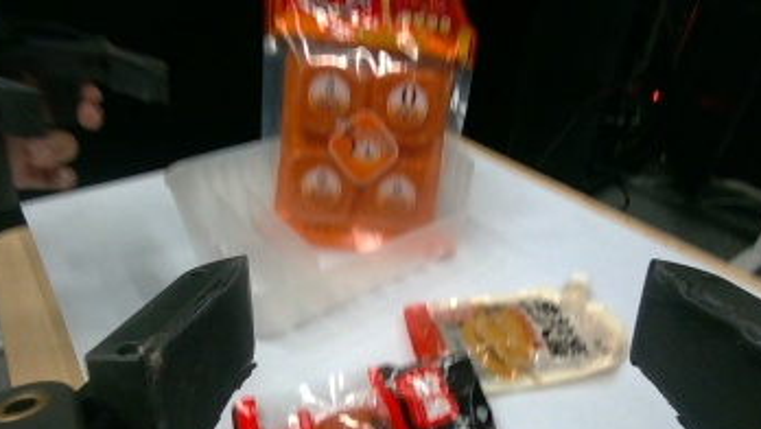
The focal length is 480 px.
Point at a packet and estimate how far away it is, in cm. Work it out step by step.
Pixel: (368, 60)
Edge pixels: (265, 125), (460, 125)
Span in pixels = 460 − 265 = 195 px
Real span ≈ 17.5 cm
Distance = focal length × real span / span in pixels = 480 × 17.5 / 195 = 43.1 cm
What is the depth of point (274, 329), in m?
0.355
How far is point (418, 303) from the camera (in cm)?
39.9
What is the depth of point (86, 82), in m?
0.300
